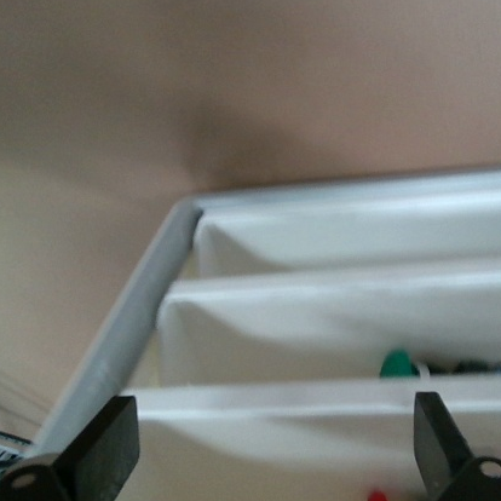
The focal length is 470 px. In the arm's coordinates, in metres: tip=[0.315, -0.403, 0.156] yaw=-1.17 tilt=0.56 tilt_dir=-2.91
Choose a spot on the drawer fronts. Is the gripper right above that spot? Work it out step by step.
Drawer fronts: pixel (401, 416)
Spot straight below the gripper: (315, 171)
Error right in the picture ~ 0.044 m
Error up in the picture ~ -0.009 m
Picture right, in the arm's axes = (cos(yaw), sin(yaw)) = (cos(-1.17), sin(-1.17)) = (0.390, -0.921)
Picture up, in the arm's axes = (-sin(yaw), cos(yaw)) = (0.921, 0.390)
Move = error right * picture right + error up * picture up = 0.044 * (0.390, -0.921) + (-0.009) * (0.921, 0.390) = (0.009, -0.044) m
Goal = tip + move = (0.315, -0.403) + (0.009, -0.044) = (0.324, -0.447) m
Distance to move = sqrt(0.009**2 + (-0.044)**2) = 0.045 m
Lined up (within 0.02 m)? 0.045 >= 0.02, so no
